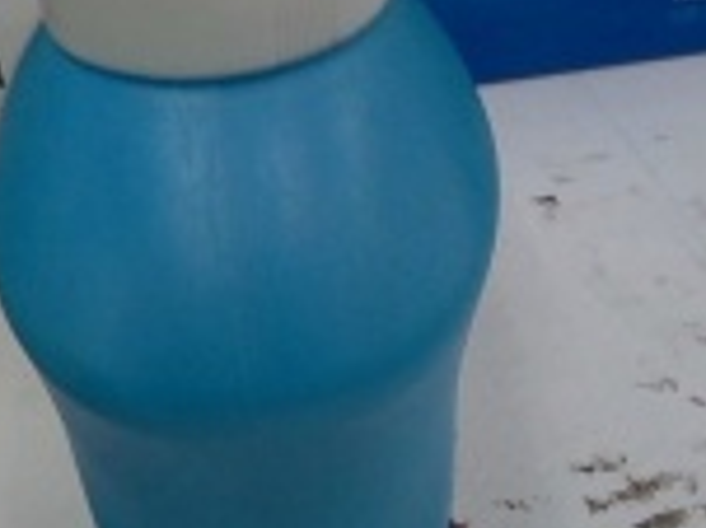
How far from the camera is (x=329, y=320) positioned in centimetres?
8.5

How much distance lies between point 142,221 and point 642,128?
33.8cm

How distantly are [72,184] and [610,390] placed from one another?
9.16 inches

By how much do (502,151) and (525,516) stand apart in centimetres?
16.3

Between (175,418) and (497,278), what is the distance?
25.4 cm

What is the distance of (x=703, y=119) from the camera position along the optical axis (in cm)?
40.0

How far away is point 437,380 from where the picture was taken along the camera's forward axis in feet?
0.311

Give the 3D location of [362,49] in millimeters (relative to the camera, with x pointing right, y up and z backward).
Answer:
(0, 18, -89)

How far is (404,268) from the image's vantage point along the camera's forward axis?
88 millimetres

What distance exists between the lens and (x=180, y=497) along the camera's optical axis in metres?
0.093

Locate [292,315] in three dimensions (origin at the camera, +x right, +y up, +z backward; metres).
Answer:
(-0.005, -0.004, -0.084)

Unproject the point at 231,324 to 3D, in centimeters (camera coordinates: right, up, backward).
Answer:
(-1.0, -0.5, -8.3)

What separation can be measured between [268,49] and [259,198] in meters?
0.012

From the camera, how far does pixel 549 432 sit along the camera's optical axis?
11.08 inches

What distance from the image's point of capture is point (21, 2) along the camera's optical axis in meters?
0.500

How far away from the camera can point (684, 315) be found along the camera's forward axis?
31.7cm

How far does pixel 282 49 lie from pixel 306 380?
0.089ft

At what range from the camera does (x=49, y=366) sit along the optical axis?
88 mm
